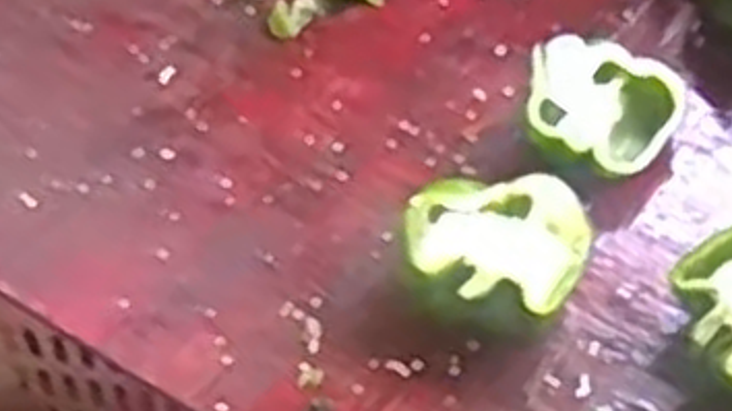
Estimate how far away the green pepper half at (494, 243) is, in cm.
68.1
